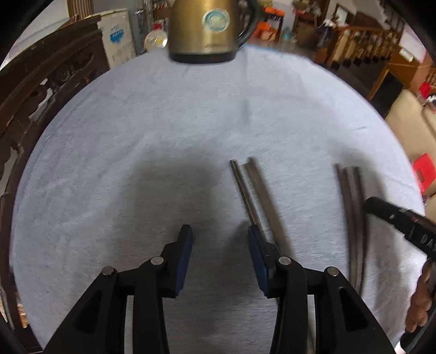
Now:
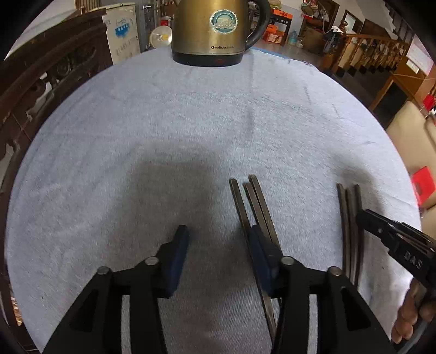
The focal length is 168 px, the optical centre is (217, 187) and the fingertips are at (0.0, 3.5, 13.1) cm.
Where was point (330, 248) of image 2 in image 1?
[334, 224]
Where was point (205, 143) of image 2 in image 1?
[205, 132]
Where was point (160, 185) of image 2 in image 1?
[163, 175]
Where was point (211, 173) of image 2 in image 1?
[212, 157]
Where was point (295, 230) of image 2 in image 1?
[297, 206]
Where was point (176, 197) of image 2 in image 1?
[180, 190]
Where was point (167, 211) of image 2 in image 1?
[171, 206]
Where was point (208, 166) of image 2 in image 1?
[208, 152]
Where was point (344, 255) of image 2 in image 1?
[349, 231]
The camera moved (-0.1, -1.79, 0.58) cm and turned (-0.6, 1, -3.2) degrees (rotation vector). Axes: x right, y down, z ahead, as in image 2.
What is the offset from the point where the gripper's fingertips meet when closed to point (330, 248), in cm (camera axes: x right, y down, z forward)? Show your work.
Match in image 1: (334, 224)
Lens distortion: too large to triangulate
Estimated depth ≈ 13.0 cm
Right of the camera ≈ 11.2 cm
Down from the camera ≈ 6.1 cm
From the fingertips = (right, down, depth) - fingertips = (11.2, 6.1, 13.0) - (0.0, 3.5, 13.1) = (11.2, 2.6, -0.1) cm
Would closing now pinch that exact spot? no
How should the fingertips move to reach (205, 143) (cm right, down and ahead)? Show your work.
Match in image 1: (205, 132)
Lens distortion: too large to triangulate
Estimated depth ≈ 16.9 cm
Right of the camera = (x - centre x) · depth / focal length = (205 - 217) · 16.9 / 168 = -1.2 cm
Down from the camera = (y - centre y) · depth / focal length = (143 - 187) · 16.9 / 168 = -4.4 cm
From the fingertips = (right, down, depth) - fingertips = (-1.2, -4.4, 16.9) - (0.0, 3.5, 13.1) = (-1.2, -7.9, 3.8) cm
Would closing now pinch that exact spot? no
